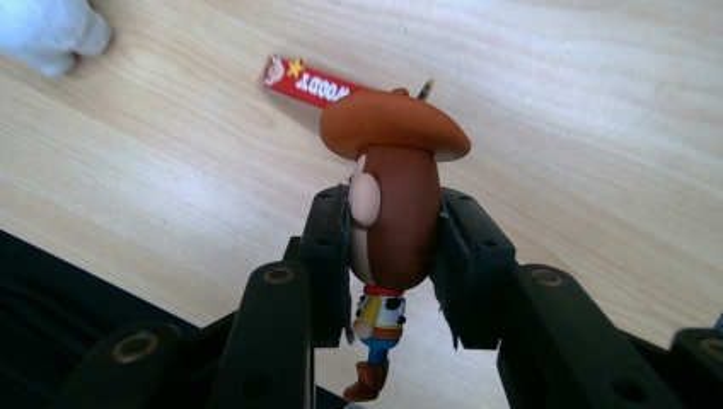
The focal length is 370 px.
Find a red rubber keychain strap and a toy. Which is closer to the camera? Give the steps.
Red rubber keychain strap: pixel (292, 79), depth: about 21.1 cm
Toy: pixel (382, 128), depth: about 9.1 cm
Depths: 9.1 < 21.1
Answer: toy
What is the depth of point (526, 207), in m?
0.21
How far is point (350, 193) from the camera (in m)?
0.09
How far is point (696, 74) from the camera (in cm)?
19.6
